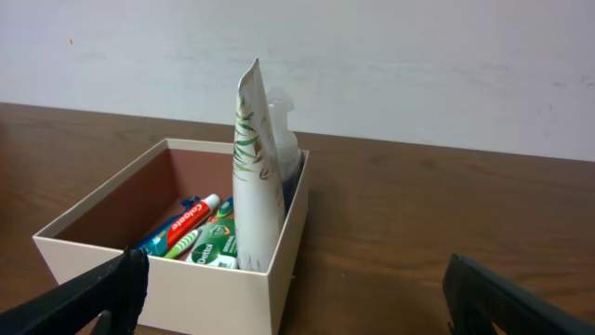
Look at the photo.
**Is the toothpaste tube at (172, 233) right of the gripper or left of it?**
left

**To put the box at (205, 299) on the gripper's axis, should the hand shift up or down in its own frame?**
down

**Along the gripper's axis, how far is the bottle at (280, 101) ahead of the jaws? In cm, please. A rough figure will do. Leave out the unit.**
21

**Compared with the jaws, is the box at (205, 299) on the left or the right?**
left

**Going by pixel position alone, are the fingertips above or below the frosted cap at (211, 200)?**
below

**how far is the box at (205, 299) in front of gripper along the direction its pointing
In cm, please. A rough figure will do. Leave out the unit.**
9

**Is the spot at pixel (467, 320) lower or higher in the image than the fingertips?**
lower

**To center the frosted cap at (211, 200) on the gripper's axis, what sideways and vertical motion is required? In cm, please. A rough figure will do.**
left: 11, down: 13

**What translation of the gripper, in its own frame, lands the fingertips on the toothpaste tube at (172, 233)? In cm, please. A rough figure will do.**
left: 14, down: 14, forward: 21

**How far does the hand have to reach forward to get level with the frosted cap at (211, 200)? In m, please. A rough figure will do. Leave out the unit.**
0.27

